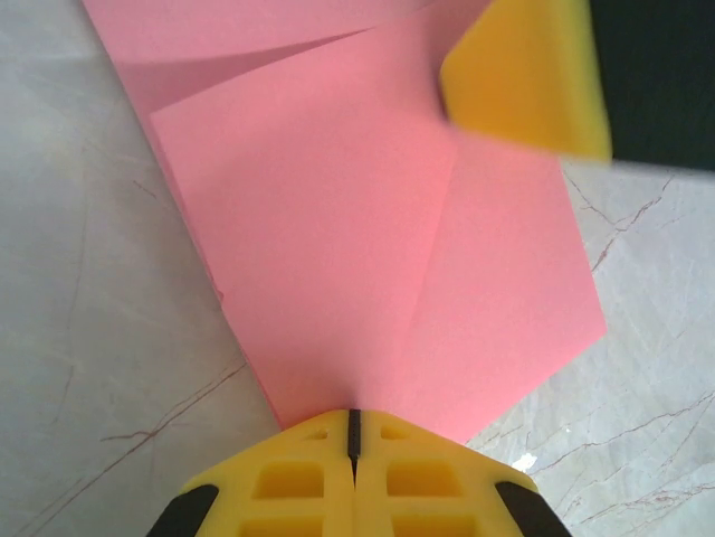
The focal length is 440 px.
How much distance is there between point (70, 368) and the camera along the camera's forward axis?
72mm

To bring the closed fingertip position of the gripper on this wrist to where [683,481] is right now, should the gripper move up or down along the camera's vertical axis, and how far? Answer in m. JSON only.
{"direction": "down", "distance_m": 0.041}

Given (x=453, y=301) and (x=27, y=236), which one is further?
(x=453, y=301)

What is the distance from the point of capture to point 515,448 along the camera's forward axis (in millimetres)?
118

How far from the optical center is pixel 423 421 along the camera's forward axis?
0.10 meters

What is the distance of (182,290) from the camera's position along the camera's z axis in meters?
0.08

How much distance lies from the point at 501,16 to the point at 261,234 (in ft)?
0.19

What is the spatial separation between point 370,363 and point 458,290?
0.03 metres

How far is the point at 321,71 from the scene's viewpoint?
87mm

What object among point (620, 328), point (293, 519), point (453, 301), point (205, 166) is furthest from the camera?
point (620, 328)

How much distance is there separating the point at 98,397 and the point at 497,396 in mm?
91

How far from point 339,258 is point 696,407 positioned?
0.15 metres

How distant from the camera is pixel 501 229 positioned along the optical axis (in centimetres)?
11.0

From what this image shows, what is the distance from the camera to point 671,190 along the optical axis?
143 millimetres

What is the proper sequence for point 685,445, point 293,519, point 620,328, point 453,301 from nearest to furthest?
1. point 293,519
2. point 453,301
3. point 620,328
4. point 685,445

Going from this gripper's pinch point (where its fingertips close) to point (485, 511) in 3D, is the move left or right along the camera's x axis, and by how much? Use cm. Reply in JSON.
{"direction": "right", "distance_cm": 1.7}

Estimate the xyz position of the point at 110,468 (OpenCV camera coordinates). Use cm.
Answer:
(-4.2, 3.4, 7.5)

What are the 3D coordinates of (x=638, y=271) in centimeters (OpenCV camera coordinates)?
(9.1, 0.0, 13.7)

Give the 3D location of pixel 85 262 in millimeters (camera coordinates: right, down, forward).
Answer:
(-44, -1, 72)

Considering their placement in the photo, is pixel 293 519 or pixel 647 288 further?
pixel 647 288

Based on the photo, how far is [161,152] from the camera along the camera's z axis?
7.6 centimetres

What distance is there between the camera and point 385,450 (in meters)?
0.07

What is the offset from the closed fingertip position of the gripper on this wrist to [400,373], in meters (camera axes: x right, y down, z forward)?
(0.010, -0.012, 0.006)

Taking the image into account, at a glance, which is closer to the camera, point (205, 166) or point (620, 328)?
point (205, 166)

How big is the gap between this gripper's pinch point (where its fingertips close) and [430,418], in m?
0.02

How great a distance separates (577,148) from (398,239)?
1.53 inches

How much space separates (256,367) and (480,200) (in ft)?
0.21
